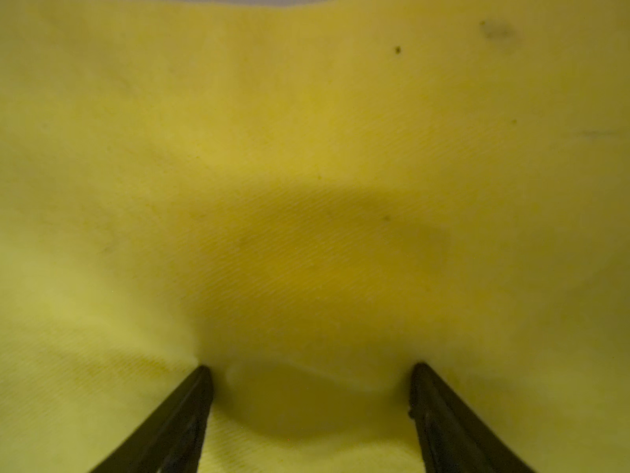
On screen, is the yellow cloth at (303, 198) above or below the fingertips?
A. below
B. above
B. above
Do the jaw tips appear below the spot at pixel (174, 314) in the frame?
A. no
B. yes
B. yes
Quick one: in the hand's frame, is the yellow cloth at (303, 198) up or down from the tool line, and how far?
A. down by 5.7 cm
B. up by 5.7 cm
B. up by 5.7 cm
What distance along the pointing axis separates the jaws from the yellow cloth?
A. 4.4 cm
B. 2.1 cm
B. 2.1 cm
